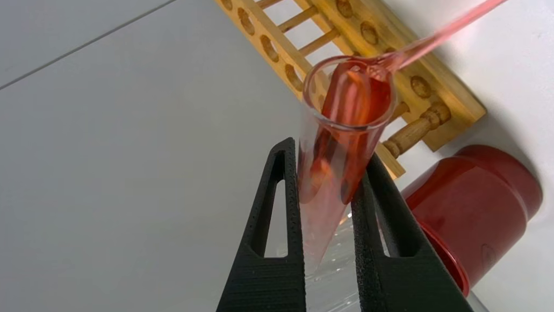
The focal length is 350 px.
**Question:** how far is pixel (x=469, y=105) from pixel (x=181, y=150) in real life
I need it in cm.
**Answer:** Estimated: 32.8 cm.

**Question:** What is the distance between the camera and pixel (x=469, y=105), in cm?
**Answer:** 23.2 cm.

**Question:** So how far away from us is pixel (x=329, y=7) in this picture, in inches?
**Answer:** Approximately 11.5 in.

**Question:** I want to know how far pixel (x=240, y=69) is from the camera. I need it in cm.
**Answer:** The depth is 48.3 cm.

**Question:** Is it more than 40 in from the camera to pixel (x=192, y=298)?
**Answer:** no

